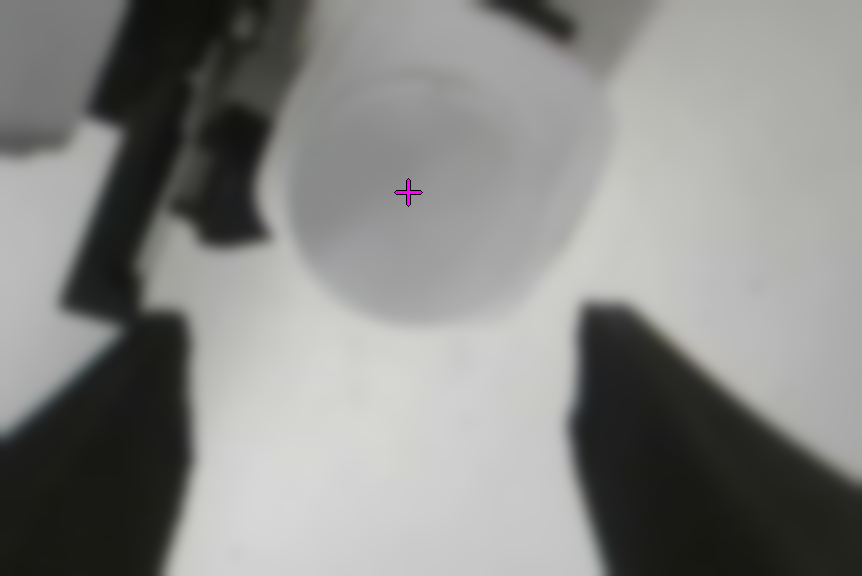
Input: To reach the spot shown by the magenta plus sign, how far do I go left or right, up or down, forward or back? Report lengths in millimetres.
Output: 4mm right; 18mm up; 18mm forward
